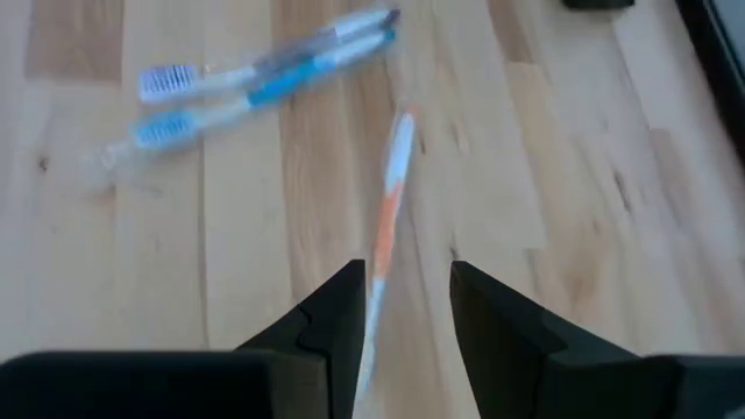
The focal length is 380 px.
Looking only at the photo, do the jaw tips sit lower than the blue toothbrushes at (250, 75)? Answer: Yes.
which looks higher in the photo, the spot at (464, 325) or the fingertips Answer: In the photo, the fingertips appear higher than the spot at (464, 325).
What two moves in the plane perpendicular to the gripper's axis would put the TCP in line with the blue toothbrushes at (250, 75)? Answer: Move 8.7 cm left and 5.2 cm up.
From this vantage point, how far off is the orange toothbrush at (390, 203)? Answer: About 23.8 cm from the camera.
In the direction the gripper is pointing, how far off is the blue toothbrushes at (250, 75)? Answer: About 15.4 cm along the axis.
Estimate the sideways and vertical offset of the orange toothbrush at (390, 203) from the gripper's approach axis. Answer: Go 0.1 cm right and 2.4 cm down.
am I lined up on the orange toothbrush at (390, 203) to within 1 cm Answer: No
